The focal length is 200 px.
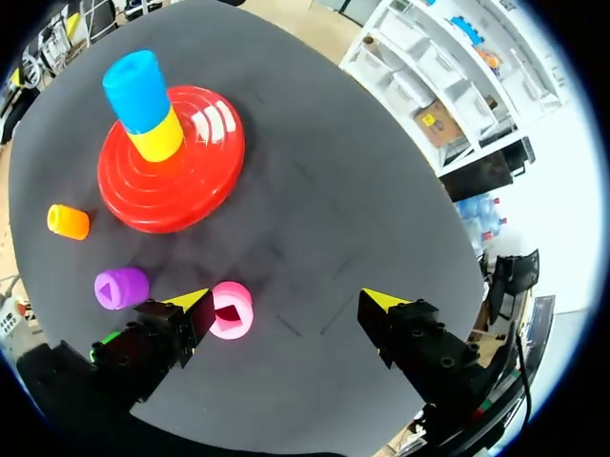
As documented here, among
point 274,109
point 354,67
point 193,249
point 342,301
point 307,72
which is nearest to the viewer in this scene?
point 193,249

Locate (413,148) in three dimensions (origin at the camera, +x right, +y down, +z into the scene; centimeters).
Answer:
(19.3, -12.1, 26.9)

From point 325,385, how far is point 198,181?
0.818 ft

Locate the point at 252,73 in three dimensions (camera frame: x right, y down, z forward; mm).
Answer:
(-57, -207, 219)

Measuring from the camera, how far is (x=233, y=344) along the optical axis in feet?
0.527

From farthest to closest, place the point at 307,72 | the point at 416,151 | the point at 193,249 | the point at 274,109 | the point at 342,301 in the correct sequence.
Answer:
the point at 416,151, the point at 307,72, the point at 274,109, the point at 342,301, the point at 193,249

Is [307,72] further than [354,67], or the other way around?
[354,67]

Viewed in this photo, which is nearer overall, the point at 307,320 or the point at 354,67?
the point at 307,320

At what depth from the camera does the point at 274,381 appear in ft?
0.526

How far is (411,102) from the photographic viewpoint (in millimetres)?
977

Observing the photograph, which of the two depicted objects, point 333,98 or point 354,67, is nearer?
point 333,98

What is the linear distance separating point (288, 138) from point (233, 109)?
7.0 cm

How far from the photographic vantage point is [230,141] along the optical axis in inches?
6.81

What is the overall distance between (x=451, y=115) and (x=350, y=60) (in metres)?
0.801

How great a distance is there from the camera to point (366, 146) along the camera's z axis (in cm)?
24.1

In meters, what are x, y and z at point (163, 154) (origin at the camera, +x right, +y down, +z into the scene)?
(-0.116, -0.061, 0.146)

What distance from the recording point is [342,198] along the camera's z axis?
21.6 cm

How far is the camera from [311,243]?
19.9cm

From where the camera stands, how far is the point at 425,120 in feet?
3.607

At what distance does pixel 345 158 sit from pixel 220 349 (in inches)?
9.81

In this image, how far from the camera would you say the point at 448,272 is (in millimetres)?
243

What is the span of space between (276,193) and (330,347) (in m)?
0.171

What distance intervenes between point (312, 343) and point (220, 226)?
148 millimetres
